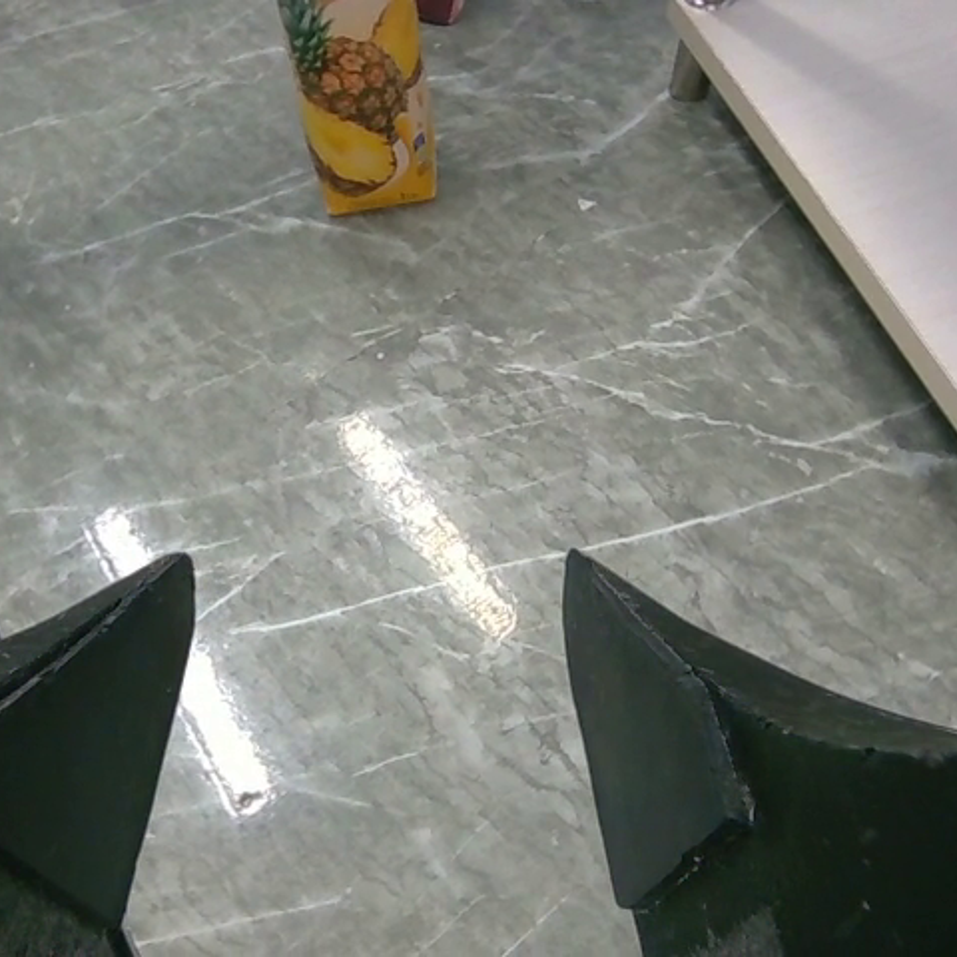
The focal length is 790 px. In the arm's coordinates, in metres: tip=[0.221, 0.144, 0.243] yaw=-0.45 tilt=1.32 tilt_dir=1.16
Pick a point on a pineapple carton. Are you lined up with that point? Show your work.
Pineapple carton: pixel (353, 48)
Where the gripper would land if lowered vertically: (460, 733)
Error right in the image ≈ -0.036 m
Error up in the image ≈ 0.310 m
Image right, in the arm's axes = (cos(yaw), sin(yaw)) = (cos(-0.45), sin(-0.45)) = (0.900, -0.435)
Image up, in the arm's axes = (-sin(yaw), cos(yaw)) = (0.435, 0.900)
Move = error right · image right + error up · image up = -0.036 · (0.900, -0.435) + 0.310 · (0.435, 0.900) = (0.102, 0.295) m
New position = tip + move = (0.221, 0.144) + (0.102, 0.295) = (0.323, 0.439) m
Distance to move = √(0.102² + 0.295²) = 0.312 m
Lined up (within 0.02 m)? 0.312 ≥ 0.02, so no
